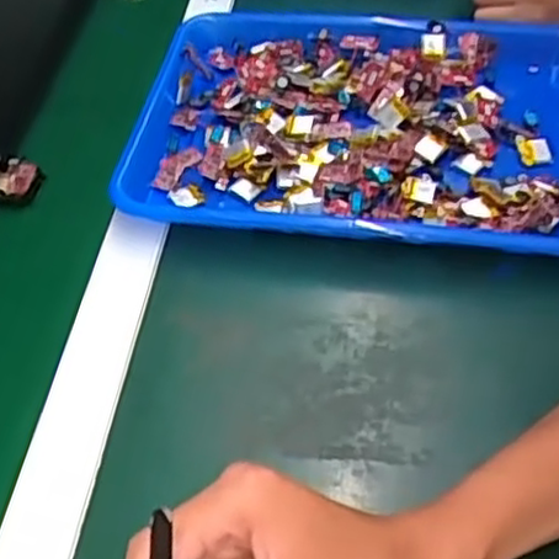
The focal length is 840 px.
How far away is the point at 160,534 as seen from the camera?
0.321 m

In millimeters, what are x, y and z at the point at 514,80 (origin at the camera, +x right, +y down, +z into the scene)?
(184, -156, 665)

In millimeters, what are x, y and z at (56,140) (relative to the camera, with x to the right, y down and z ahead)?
(-238, -148, 888)

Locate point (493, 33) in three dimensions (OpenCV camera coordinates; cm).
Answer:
(16.7, -19.2, 66.0)

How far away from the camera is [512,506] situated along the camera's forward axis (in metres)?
0.361

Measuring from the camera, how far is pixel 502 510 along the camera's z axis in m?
0.360

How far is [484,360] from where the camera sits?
49.3 centimetres

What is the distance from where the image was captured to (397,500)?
432 mm

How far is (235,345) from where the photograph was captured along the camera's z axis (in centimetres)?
50.2

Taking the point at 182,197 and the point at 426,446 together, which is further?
the point at 182,197

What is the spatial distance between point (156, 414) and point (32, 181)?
0.778 ft

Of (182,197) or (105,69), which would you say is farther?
(105,69)

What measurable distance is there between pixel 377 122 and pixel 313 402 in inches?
9.58

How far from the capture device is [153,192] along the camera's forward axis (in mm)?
572

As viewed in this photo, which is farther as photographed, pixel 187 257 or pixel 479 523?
pixel 187 257

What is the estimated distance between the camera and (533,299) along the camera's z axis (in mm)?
518

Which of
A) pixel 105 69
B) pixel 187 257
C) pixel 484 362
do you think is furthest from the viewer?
pixel 105 69

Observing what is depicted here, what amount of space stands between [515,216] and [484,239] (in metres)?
0.039

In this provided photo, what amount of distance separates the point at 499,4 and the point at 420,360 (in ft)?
1.101

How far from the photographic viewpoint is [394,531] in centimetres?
34.4

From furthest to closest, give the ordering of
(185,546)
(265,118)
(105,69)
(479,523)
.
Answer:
1. (105,69)
2. (265,118)
3. (479,523)
4. (185,546)

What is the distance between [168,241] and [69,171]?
0.418m

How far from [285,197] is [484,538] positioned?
275 mm
